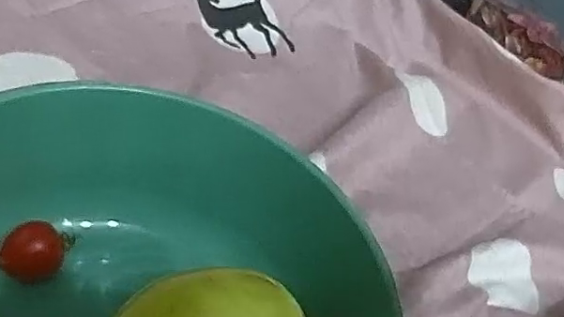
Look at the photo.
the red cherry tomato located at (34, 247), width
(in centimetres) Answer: 3.1 centimetres
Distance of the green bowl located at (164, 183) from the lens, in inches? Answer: 10.9 inches
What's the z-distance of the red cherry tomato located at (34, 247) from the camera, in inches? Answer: 9.9 inches
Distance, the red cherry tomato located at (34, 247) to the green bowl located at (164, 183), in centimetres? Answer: 6.9 centimetres
